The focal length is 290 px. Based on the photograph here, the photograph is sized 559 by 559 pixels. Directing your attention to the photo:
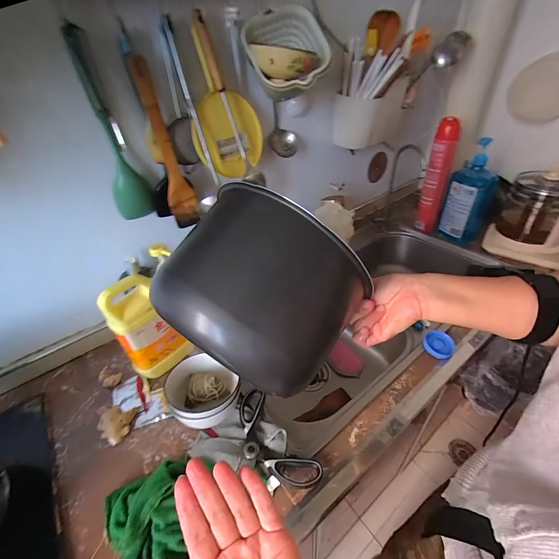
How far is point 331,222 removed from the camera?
2.463 feet

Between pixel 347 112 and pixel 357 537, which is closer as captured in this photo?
pixel 347 112

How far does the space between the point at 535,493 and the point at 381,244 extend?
83.0 cm

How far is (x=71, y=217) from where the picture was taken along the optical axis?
59.0 centimetres

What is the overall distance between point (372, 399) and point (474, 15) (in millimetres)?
905

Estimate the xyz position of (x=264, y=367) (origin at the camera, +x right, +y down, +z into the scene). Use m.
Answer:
(-0.015, 0.085, 0.277)

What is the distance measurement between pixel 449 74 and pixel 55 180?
1047mm

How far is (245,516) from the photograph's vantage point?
0.224 m

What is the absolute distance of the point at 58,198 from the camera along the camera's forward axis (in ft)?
1.840

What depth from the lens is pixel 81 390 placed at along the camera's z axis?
59.2cm

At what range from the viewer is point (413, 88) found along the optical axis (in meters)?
0.756

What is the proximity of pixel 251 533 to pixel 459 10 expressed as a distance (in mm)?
1191

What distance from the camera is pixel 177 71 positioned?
512 millimetres

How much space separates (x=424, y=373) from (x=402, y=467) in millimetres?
769

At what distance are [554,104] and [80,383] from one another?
144.8 centimetres

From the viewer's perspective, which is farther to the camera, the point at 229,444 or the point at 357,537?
the point at 357,537

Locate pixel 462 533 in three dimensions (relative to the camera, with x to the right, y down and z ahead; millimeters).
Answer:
(183, 254, 287)

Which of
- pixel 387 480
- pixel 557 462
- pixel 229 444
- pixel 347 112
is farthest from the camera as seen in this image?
pixel 387 480

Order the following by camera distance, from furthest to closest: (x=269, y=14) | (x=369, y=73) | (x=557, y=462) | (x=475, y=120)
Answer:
(x=475, y=120), (x=369, y=73), (x=269, y=14), (x=557, y=462)

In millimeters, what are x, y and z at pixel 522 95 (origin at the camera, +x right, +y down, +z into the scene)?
(711, -537, 839)

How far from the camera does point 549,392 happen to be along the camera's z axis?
24.0cm

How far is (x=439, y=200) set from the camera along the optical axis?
909 mm
